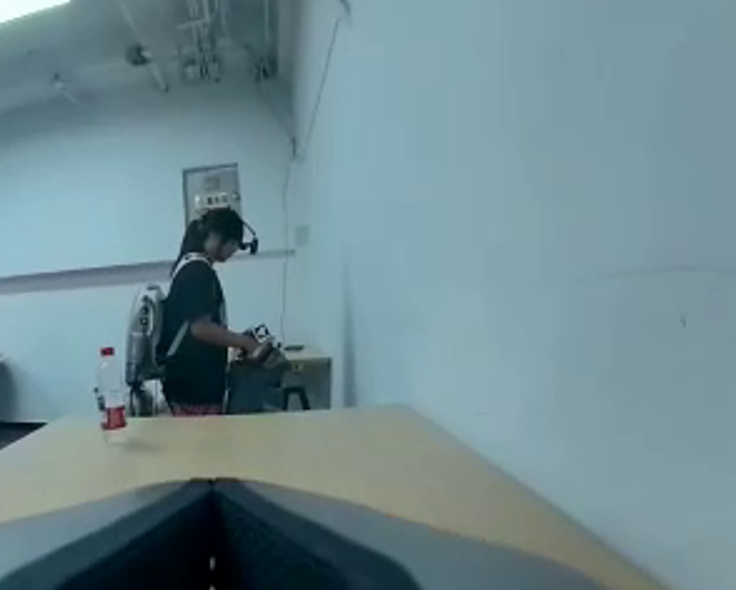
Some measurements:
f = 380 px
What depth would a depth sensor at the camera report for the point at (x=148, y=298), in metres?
1.36 m
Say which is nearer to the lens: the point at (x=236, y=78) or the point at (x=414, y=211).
The point at (x=414, y=211)
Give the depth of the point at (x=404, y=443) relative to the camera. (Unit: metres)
0.82 m
